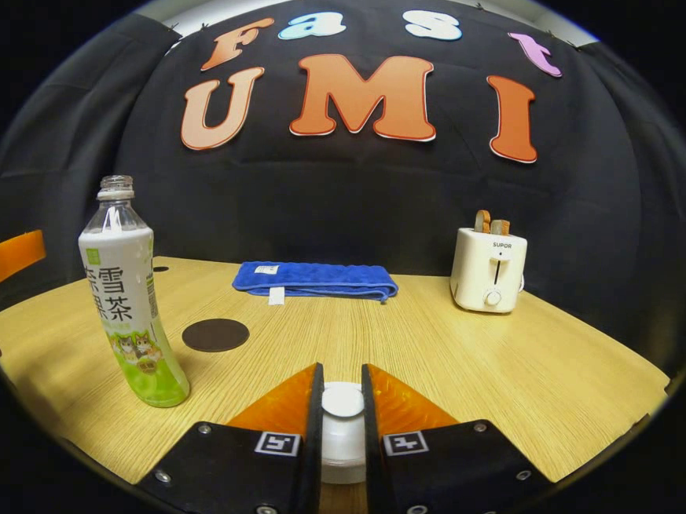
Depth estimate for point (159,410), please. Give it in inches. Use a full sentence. By my estimate, point (159,410) is 5.8 in from the camera.
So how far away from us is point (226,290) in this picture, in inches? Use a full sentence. Along the camera's viewing axis, point (226,290) is 20.7 in out.
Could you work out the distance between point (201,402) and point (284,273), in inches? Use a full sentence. Point (201,402) and point (284,273) are 17.5 in apart.
